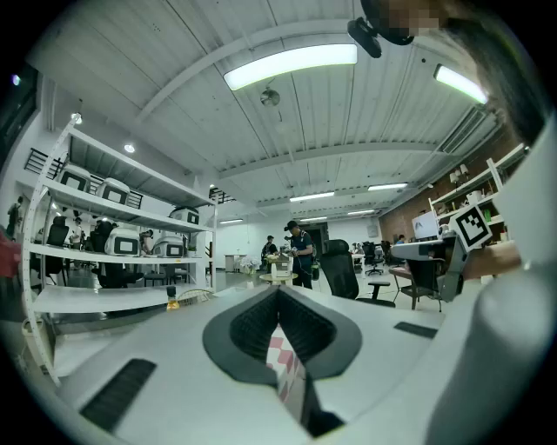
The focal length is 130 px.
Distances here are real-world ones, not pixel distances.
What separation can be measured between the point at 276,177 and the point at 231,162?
45.57 inches

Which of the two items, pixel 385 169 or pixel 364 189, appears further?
pixel 364 189

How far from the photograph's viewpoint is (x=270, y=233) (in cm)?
515.1

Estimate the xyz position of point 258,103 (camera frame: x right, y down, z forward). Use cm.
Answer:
(-24.6, -155.8, 138.1)

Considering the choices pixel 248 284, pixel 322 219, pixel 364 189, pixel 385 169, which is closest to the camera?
pixel 248 284

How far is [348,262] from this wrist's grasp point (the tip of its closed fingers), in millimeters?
1554

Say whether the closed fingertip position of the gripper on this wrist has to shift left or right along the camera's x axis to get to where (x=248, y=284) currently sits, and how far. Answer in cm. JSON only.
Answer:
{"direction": "left", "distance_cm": 20.6}

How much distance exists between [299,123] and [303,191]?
243.6 centimetres

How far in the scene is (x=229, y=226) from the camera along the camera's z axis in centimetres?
548.6

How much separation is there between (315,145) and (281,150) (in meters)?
0.65

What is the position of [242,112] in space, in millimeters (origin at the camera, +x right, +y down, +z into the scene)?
(-490, -1523, 1488)

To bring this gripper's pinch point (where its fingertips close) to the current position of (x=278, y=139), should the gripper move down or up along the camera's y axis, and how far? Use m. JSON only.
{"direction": "up", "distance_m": 1.474}

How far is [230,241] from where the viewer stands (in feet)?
17.57

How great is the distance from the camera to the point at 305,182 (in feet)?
11.58

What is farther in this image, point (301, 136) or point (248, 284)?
point (301, 136)

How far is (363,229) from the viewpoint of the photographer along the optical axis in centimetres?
493.7

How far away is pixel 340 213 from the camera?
5.04 meters

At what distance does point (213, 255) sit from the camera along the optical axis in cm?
172.1

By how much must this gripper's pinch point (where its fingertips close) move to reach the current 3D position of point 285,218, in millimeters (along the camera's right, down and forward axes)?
(287, -167, 5060)

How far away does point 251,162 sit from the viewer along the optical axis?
2580mm

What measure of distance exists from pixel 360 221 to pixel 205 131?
5.89 meters

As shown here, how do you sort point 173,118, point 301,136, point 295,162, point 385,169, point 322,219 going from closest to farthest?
point 173,118 < point 301,136 < point 295,162 < point 385,169 < point 322,219

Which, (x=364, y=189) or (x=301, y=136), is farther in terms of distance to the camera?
(x=364, y=189)

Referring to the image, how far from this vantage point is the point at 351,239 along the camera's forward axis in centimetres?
496.2

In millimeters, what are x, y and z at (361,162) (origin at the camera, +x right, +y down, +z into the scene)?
(1974, -1379, 2629)

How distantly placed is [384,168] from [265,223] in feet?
14.49

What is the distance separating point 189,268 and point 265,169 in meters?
2.29
